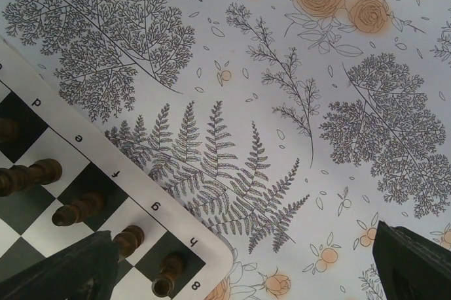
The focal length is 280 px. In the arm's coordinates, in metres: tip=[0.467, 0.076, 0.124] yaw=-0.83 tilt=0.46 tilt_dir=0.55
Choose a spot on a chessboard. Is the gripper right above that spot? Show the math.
Chessboard: at (16, 237)
Spot straight below the gripper: (240, 192)
Gap right in the image ≈ -0.162 m
Gap up in the image ≈ -0.028 m
Image right, in the arm's axes = (cos(yaw), sin(yaw)) = (cos(-0.83), sin(-0.83)) = (0.675, -0.738)
Image up, in the arm's axes = (-sin(yaw), cos(yaw)) = (0.738, 0.675)
Move = gap right * image right + gap up * image up = -0.162 * (0.675, -0.738) + (-0.028) * (0.738, 0.675) = (-0.130, 0.101) m
Goal = tip + move = (0.467, 0.076) + (-0.130, 0.101) = (0.337, 0.177) m
Length of the move = sqrt((-0.130)^2 + 0.101^2) = 0.165 m
Lined up (within 0.02 m)? 0.165 >= 0.02, so no
